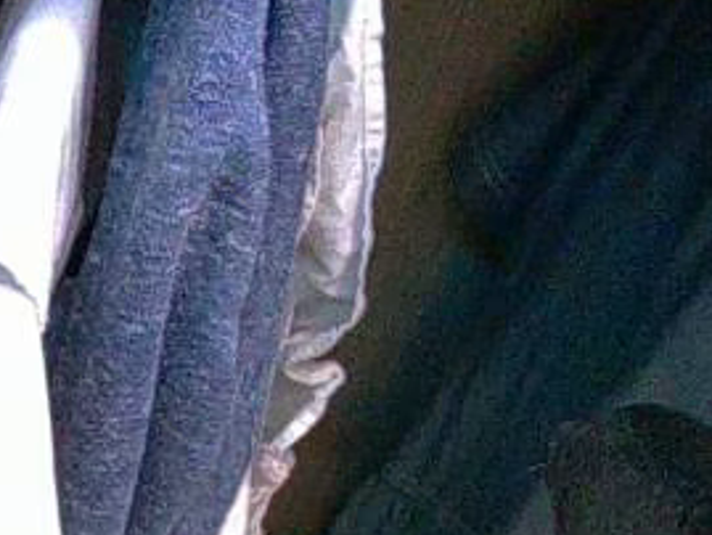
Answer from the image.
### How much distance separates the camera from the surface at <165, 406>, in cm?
18.6 cm or so.

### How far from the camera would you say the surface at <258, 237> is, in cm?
Looks like 18.4 cm.

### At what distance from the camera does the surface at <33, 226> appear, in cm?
Around 15.7 cm.

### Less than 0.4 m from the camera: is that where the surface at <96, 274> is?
yes

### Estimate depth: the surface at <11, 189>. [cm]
Depth: 15.7 cm.

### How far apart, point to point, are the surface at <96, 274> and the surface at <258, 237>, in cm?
I'd say 2.9 cm.

